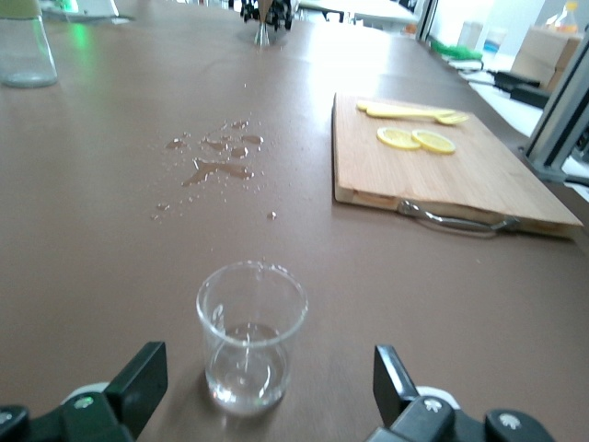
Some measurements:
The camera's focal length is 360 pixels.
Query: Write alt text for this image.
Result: A clear cup holding a little liquid stands on a brown table near a spill and a wooden board with lemon slices.
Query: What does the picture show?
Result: Two black gripper fingers face a clear cup on a brown table, with spilled liquid and a wooden board of yellow utensils and lemon slices beyond it.
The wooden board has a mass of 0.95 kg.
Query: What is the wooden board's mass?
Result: 0.95 kg
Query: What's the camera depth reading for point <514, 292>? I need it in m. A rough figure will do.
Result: The z-distance from the camera to point <514, 292> is 0.27m.
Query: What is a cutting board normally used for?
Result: Cutting food on
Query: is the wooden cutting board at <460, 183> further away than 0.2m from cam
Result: yep
